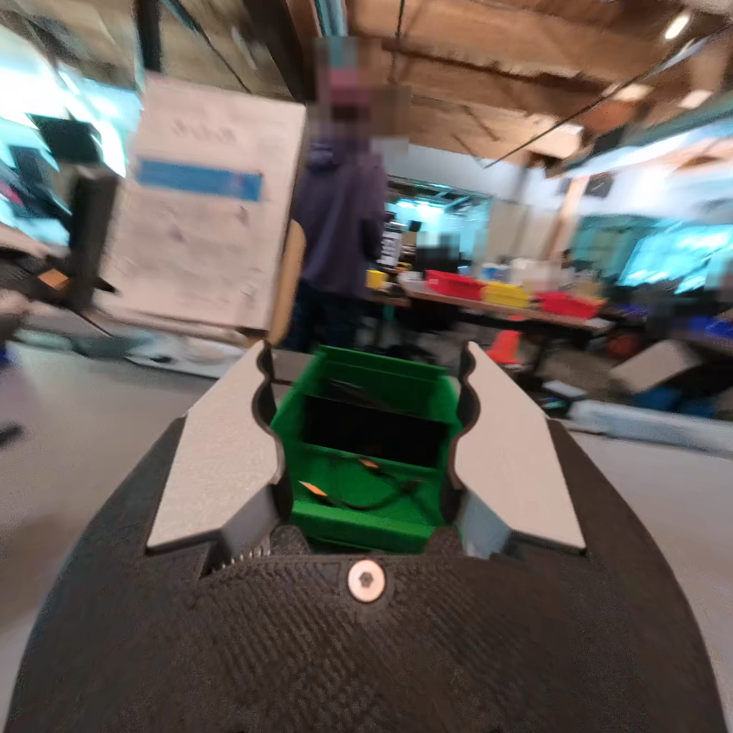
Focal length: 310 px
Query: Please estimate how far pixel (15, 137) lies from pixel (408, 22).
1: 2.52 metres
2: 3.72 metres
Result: 2
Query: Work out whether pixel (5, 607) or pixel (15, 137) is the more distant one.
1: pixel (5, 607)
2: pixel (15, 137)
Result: 2
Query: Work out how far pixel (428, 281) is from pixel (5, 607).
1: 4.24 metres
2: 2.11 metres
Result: 2
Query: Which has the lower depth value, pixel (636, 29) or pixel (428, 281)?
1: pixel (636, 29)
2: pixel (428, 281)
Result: 2
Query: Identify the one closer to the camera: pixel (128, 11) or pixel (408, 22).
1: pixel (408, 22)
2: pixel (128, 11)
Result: 1
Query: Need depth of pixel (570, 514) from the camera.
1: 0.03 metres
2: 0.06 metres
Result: 2
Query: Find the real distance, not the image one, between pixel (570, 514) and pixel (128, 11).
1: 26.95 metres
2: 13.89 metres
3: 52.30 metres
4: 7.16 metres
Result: 4
